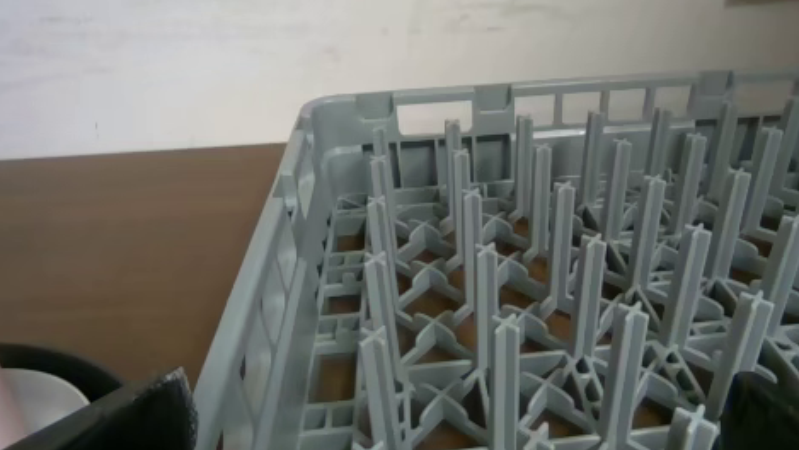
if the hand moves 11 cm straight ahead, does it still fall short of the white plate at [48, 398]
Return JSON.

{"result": true}

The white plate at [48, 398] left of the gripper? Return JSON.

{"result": true}

